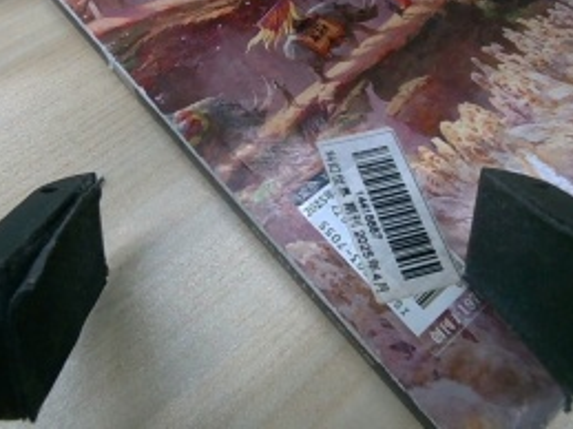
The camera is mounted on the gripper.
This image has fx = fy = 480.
> If this picture were rotated 90 degrees clockwise, which of the barcode sticker near (399, 244) or the magazine near (481, 29) would be further left?
The barcode sticker.
> Once the picture is rotated 180 degrees, which would have the smaller top-origin y pixel value, the barcode sticker near (399, 244) or the magazine near (481, 29)?
The barcode sticker.
